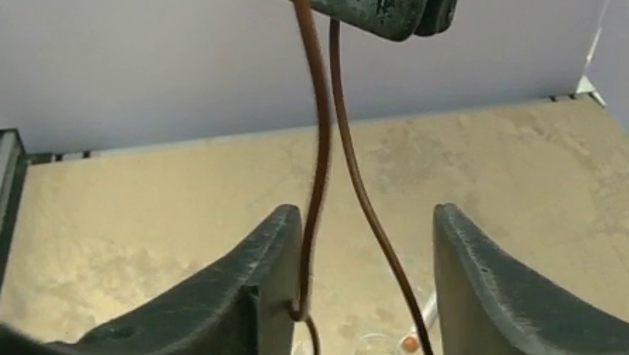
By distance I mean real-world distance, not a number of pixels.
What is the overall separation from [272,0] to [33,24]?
0.25 metres

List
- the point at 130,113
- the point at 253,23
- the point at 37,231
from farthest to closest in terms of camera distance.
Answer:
the point at 130,113 → the point at 253,23 → the point at 37,231

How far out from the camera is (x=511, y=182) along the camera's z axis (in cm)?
67.8

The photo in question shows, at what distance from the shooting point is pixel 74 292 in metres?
0.58

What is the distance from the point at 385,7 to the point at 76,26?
2.074 feet

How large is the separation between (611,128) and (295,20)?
42.1cm

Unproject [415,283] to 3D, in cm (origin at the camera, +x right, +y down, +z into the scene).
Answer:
(9.6, 10.0, 57.8)

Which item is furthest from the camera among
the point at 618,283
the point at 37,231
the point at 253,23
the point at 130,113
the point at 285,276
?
the point at 130,113

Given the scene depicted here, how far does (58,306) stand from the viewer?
1.857 ft

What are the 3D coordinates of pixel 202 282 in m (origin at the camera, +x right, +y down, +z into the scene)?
(-0.017, 0.016, 0.097)

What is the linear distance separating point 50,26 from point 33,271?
25.1cm

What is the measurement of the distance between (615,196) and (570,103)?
17.9 centimetres

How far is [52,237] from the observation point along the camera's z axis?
0.63m

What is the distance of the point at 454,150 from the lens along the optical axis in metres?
0.72

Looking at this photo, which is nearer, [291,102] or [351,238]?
[351,238]

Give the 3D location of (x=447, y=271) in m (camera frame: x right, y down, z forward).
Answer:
(0.025, 0.017, 0.112)

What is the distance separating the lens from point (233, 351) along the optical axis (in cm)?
7.7

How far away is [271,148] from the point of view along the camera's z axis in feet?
2.37

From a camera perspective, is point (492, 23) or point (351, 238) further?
point (492, 23)

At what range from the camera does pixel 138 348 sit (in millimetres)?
67

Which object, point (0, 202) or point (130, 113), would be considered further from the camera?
point (130, 113)

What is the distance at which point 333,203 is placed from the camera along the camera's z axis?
0.66m

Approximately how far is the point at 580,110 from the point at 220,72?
0.47m
